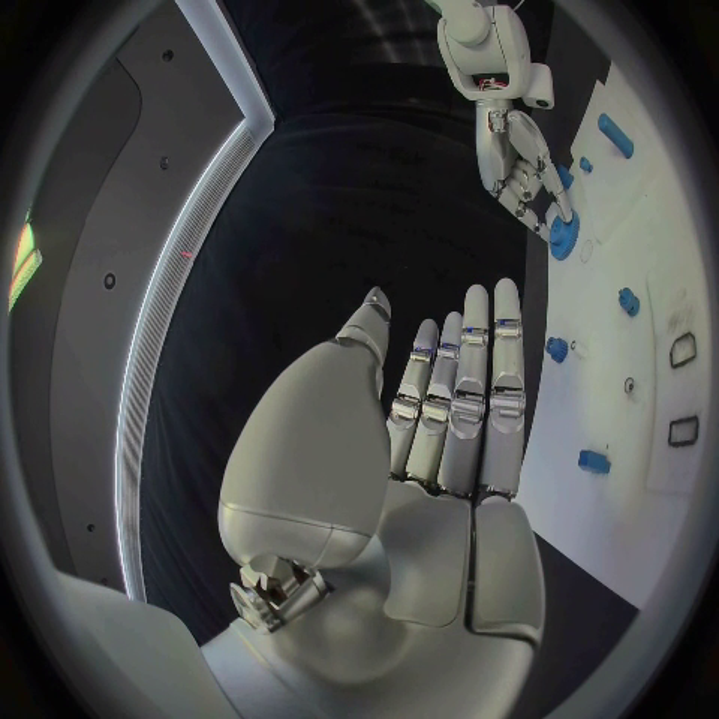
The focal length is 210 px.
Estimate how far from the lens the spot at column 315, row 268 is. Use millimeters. 680 mm.
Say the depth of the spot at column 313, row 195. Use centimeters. The spot at column 313, row 195 sits about 77.3 cm away.
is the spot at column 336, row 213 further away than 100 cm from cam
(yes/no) No
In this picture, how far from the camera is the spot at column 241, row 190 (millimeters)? The depth is 955 mm.
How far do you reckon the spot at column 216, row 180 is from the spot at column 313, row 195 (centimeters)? approx 82.3 cm
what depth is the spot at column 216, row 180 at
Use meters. Close to 0.910 m.
